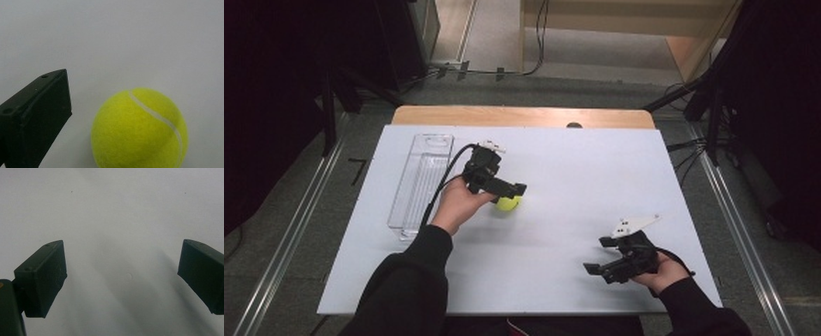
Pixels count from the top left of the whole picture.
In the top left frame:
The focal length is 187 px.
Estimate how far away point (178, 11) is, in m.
0.236
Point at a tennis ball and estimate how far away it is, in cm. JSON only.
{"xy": [139, 133], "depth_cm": 10.4}
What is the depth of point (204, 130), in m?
0.180
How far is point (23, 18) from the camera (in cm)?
18.7
